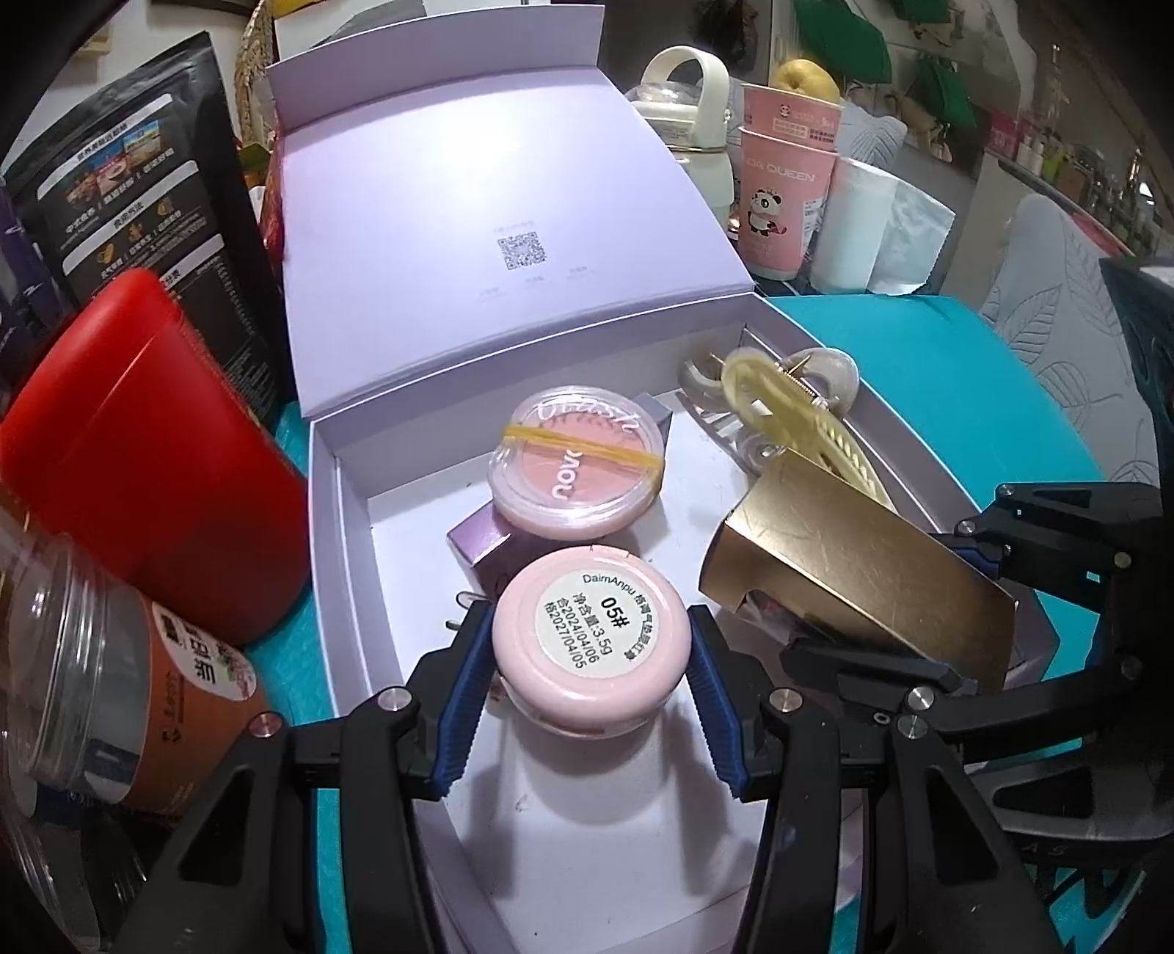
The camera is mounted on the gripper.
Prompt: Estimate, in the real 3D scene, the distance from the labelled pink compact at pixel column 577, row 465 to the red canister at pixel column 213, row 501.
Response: Approximately 13.3 cm

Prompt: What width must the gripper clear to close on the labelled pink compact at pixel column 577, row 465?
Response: Approximately 5.0 cm

